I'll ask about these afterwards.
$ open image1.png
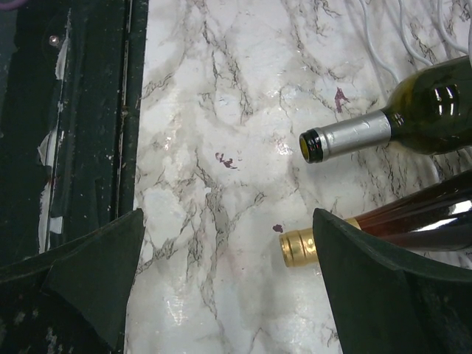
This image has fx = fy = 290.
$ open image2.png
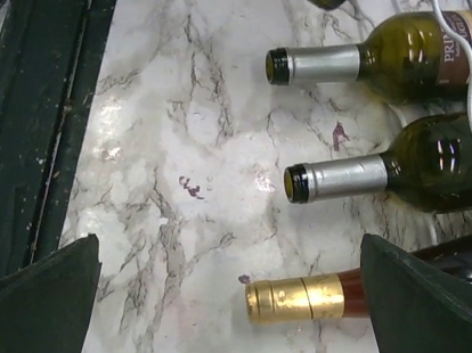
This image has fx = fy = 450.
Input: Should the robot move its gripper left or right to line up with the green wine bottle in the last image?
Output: right
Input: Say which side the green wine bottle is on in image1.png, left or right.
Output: right
